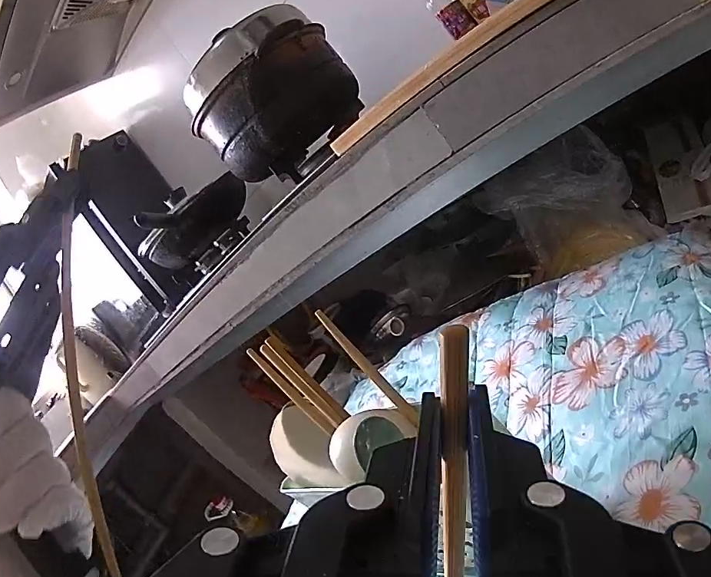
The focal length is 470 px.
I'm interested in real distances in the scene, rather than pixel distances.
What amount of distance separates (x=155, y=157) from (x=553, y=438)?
1.486 meters

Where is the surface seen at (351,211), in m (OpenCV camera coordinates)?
(-0.006, -0.087, 0.532)

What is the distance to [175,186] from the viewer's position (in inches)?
57.79

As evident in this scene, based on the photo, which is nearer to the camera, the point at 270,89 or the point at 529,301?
the point at 529,301

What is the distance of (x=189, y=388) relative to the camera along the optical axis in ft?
3.740

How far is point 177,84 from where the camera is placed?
1247mm

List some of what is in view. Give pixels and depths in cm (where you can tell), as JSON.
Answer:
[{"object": "pale green basket", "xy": [317, 486]}, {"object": "flowered cloth", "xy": [685, 397], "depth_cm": 26.8}]

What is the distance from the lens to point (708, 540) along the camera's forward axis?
0.181ft

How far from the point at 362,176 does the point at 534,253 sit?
336mm

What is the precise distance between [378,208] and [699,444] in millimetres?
391

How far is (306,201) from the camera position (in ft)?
1.805

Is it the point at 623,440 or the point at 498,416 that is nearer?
the point at 623,440

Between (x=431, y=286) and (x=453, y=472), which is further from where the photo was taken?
(x=431, y=286)

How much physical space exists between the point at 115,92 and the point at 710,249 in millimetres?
1668

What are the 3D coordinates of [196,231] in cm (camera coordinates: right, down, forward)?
(-35.0, -12.2, 99.3)

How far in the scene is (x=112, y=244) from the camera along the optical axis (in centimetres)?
126.1

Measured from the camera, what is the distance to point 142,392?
105.5 cm

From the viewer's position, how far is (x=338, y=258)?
0.611 m
